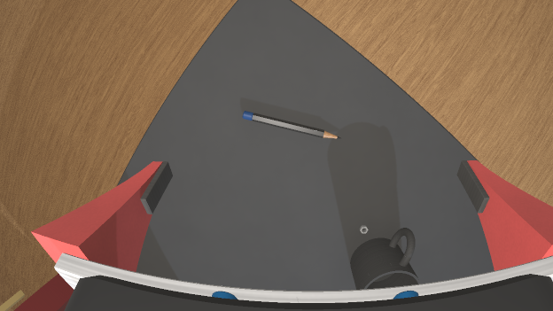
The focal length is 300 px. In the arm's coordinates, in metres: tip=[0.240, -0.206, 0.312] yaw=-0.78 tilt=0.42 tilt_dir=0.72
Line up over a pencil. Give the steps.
Pencil: pixel (288, 125)
Spot straight below the gripper: (308, 115)
Gap right in the image ≈ -0.023 m
Gap up in the image ≈ -0.010 m
Image right, in the arm's axes = (cos(yaw), sin(yaw)) = (cos(-0.78), sin(-0.78)) = (0.711, -0.703)
Image up, in the arm's axes = (-sin(yaw), cos(yaw)) = (0.703, 0.711)
Move = gap right × image right + gap up × image up = -0.023 × (0.711, -0.703) + (-0.010) × (0.703, 0.711) = (-0.023, 0.009) m
New position = tip + move = (0.240, -0.206) + (-0.023, 0.009) = (0.217, -0.197) m
Distance to move = √((-0.023)² + 0.009²) = 0.025 m
Already lined up (within 0.02 m)? 0.025 ≥ 0.02, so no
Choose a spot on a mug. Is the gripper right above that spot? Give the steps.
Mug: pixel (384, 261)
Spot straight below the gripper: (308, 115)
Gap right in the image ≈ 0.088 m
Gap up in the image ≈ -0.167 m
Image right, in the arm's axes = (cos(yaw), sin(yaw)) = (cos(-0.78), sin(-0.78)) = (0.711, -0.703)
Image up, in the arm's axes = (-sin(yaw), cos(yaw)) = (0.703, 0.711)
Move = gap right × image right + gap up × image up = 0.088 × (0.711, -0.703) + (-0.167) × (0.703, 0.711) = (-0.055, -0.181) m
New position = tip + move = (0.240, -0.206) + (-0.055, -0.181) = (0.185, -0.387) m
Distance to move = √((-0.055)² + (-0.181)²) = 0.189 m
Lined up (within 0.02 m)? 0.189 ≥ 0.02, so no
